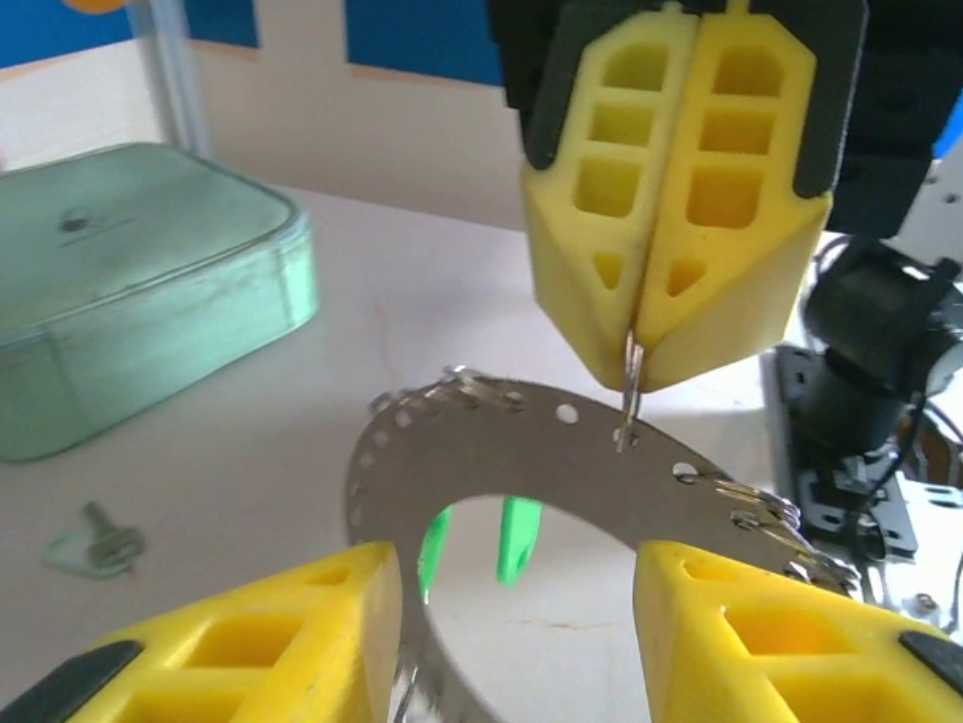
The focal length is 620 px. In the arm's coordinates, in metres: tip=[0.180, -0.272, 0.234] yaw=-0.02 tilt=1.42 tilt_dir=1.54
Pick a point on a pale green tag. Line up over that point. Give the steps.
Pale green tag: pixel (87, 541)
Going straight down, the gripper lands: below the picture
Gap right in the picture ~ -0.218 m
Gap up in the picture ~ 0.155 m
Picture right, in the arm's axes = (cos(yaw), sin(yaw)) = (cos(-0.02), sin(-0.02)) = (1.000, -0.020)
Picture up, in the arm's axes = (-sin(yaw), cos(yaw)) = (0.020, 1.000)
Move = gap right * picture right + gap up * picture up = -0.218 * (1.000, -0.020) + 0.155 * (0.020, 1.000) = (-0.215, 0.159) m
Target = tip + move = (0.180, -0.272) + (-0.215, 0.159) = (-0.035, -0.113) m
Length of the move = sqrt((-0.215)**2 + 0.159**2) = 0.267 m
Lined up before moving (within 0.02 m)? 0.267 >= 0.02, so no
